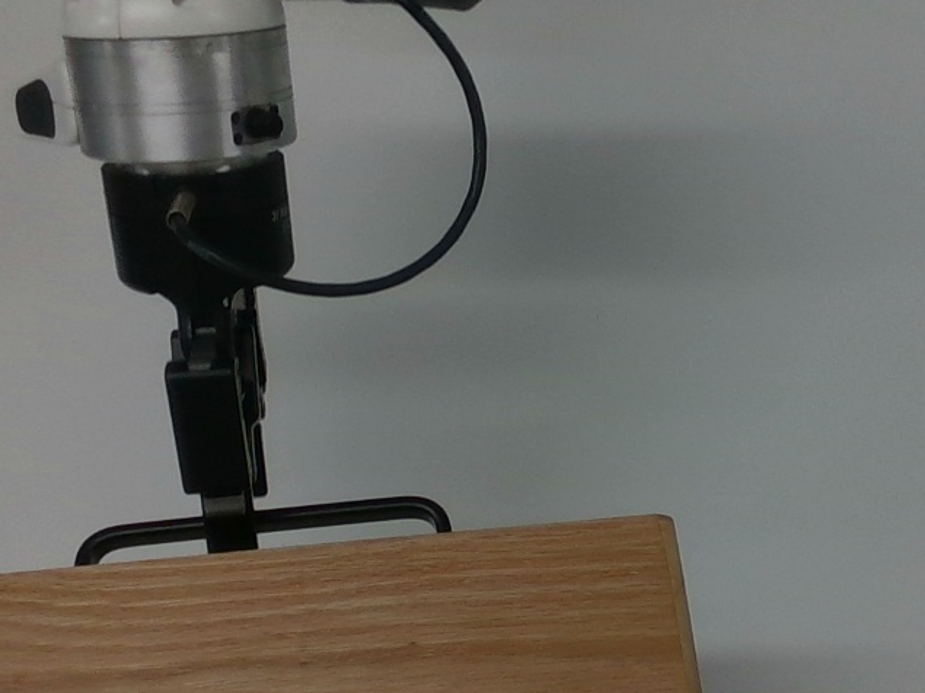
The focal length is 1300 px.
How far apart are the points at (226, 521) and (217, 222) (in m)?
0.128
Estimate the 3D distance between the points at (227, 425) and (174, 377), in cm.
2.9
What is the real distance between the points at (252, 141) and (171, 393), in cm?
10.5
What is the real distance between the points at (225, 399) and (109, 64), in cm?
13.5
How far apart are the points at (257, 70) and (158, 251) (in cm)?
8.3
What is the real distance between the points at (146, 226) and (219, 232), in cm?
2.9
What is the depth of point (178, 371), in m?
0.508
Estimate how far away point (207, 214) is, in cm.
51.9
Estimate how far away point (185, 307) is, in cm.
53.1
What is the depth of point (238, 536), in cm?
55.9
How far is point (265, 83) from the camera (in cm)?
51.3
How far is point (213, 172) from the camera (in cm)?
55.8
